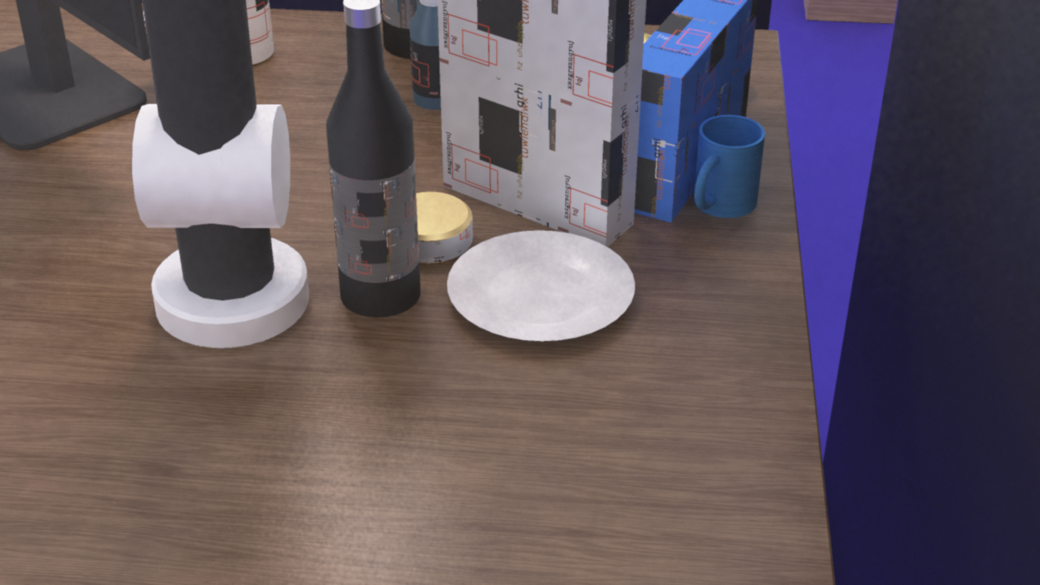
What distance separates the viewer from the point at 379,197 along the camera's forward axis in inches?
52.21

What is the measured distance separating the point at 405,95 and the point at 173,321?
494 millimetres

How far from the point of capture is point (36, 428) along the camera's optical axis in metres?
1.277

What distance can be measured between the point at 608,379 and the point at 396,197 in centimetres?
24.7

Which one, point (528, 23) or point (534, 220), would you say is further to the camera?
point (534, 220)

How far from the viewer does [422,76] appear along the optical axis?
1696 mm

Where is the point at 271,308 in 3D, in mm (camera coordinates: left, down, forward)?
(223, 14, 1359)

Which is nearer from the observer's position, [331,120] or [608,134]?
[331,120]

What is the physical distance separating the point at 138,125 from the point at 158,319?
0.647 ft

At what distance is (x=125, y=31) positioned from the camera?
149.8 cm

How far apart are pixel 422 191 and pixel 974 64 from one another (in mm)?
563

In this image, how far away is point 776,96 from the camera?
1.744 meters

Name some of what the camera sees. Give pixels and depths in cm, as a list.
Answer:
- bottle [373,177]: 131.3 cm
- box [688,94]: 146.6 cm

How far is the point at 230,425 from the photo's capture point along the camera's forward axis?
1282mm

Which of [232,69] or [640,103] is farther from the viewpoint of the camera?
[640,103]

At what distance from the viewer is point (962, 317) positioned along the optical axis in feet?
4.611

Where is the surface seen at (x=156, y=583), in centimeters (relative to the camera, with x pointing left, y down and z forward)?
(27.3, 21.9, 113.6)

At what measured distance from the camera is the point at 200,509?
1.200m
